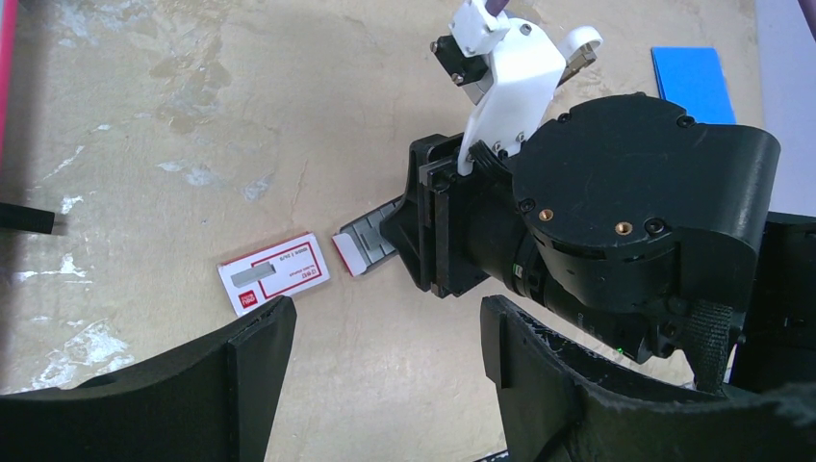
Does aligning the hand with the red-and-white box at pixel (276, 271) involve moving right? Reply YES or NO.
NO.
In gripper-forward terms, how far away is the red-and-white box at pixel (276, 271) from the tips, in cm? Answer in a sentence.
For the fingertips to be even with the red-and-white box at pixel (276, 271), the arm must advance 9.3 centimeters.
